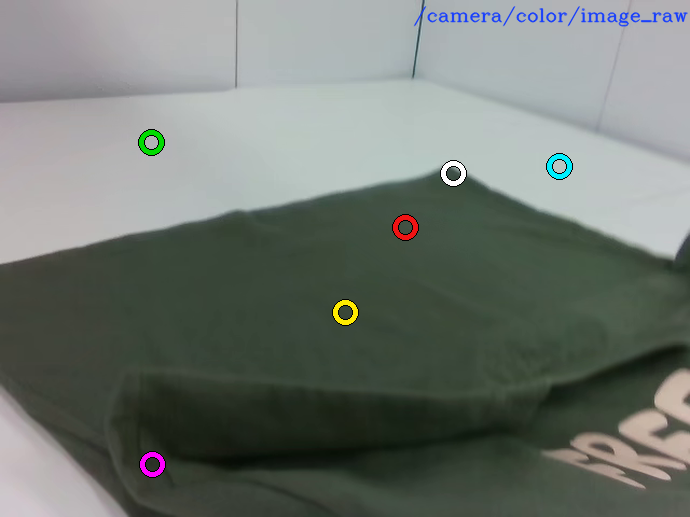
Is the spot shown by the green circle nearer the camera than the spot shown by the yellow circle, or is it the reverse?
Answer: the spot shown by the yellow circle
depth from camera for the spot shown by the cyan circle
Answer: around 827 millimeters
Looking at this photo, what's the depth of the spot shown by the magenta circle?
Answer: around 298 millimeters
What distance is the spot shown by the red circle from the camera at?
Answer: around 591 millimeters
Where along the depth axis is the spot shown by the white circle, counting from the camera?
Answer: around 738 millimeters
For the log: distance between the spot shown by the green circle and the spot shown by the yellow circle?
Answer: around 395 millimeters
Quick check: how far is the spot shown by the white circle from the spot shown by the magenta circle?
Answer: around 525 millimeters
